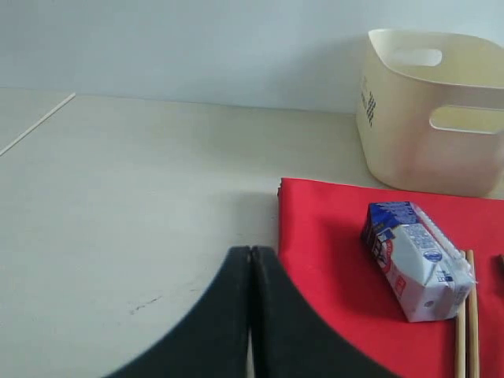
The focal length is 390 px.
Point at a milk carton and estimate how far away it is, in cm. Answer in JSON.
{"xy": [415, 259], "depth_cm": 31.4}
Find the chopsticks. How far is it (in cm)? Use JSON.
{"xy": [473, 331], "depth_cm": 30.7}
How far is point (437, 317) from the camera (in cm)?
31.5
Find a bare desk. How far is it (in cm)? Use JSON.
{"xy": [142, 181], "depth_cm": 48.2}
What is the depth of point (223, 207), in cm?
44.6
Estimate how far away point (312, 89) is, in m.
0.661
